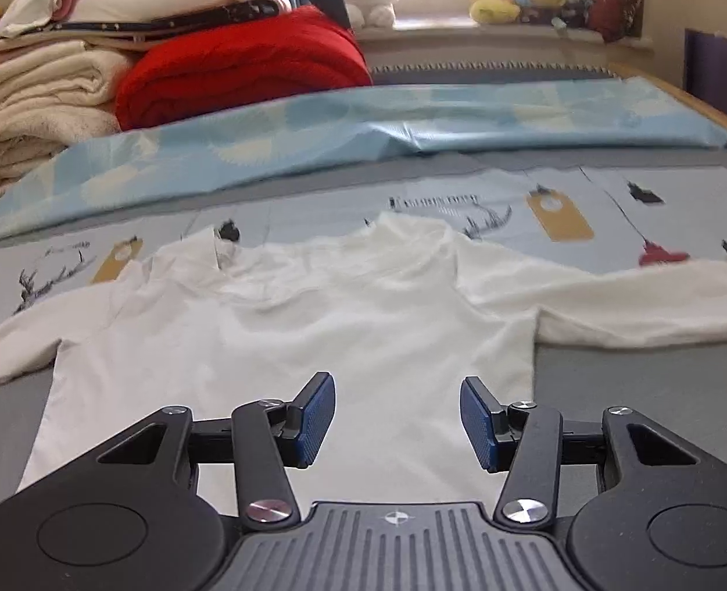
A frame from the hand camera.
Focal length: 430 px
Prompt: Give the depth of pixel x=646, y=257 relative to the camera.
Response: Roughly 43.3 cm from the viewpoint.

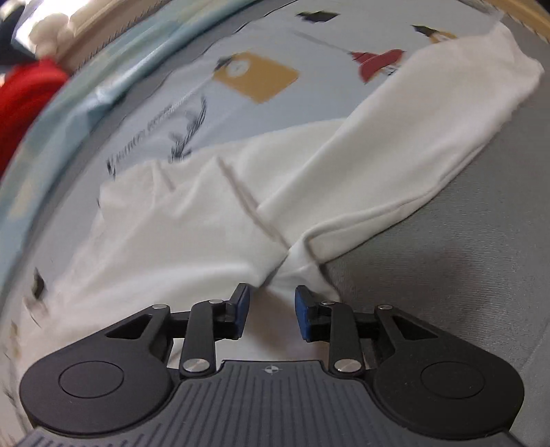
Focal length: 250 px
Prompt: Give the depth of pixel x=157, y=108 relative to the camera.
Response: Roughly 31.6 cm from the viewpoint.

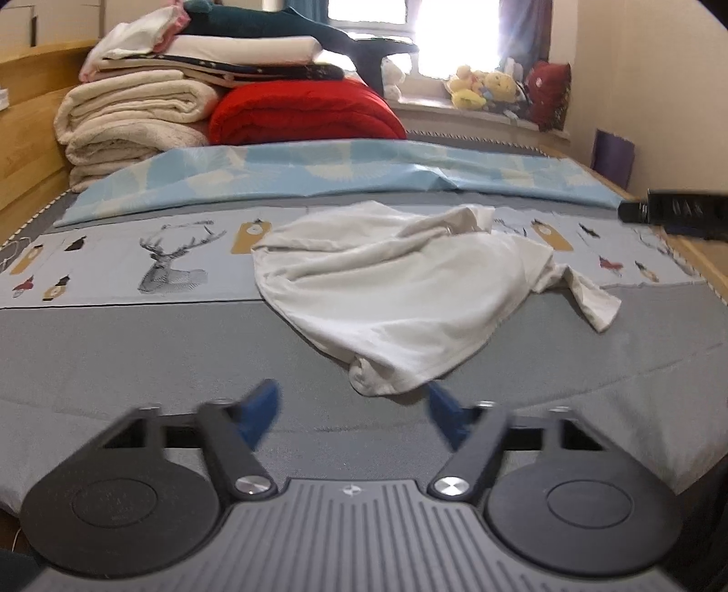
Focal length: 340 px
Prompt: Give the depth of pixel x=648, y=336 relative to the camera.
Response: Roughly 40.6 cm from the viewpoint.

